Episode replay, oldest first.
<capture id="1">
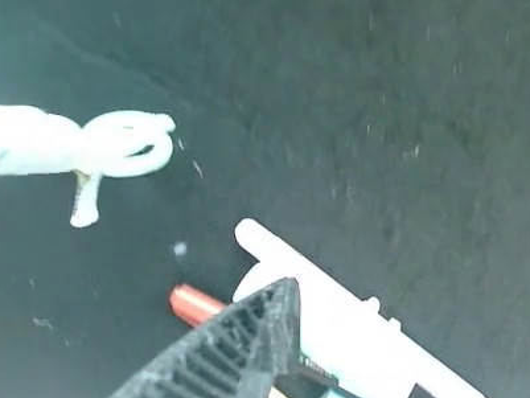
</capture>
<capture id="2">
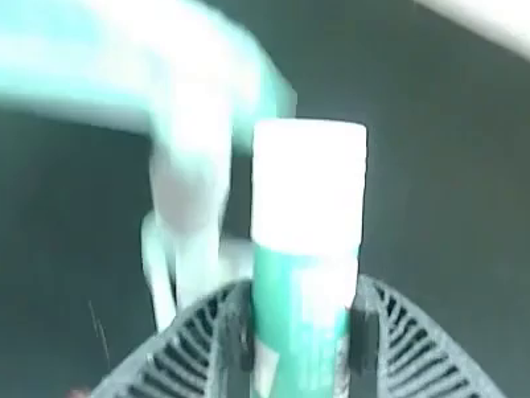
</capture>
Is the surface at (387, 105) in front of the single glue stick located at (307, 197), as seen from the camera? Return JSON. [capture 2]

{"estimate": false}

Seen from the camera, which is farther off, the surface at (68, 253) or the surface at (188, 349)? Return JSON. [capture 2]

{"estimate": "surface at (68, 253)"}

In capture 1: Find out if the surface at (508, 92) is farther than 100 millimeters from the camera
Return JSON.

{"estimate": true}

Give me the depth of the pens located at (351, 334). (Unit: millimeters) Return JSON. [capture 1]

{"estimate_mm": 247}

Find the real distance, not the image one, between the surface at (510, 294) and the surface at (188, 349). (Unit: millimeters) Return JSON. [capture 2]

{"estimate_mm": 254}

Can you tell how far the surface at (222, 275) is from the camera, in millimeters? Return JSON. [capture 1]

{"estimate_mm": 267}

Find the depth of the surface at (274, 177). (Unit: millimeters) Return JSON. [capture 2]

{"estimate_mm": 125}

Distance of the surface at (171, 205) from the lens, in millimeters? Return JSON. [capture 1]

{"estimate_mm": 271}

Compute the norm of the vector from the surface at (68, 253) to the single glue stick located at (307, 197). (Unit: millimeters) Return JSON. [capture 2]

{"estimate_mm": 222}

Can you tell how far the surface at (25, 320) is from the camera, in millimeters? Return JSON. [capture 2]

{"estimate_mm": 296}

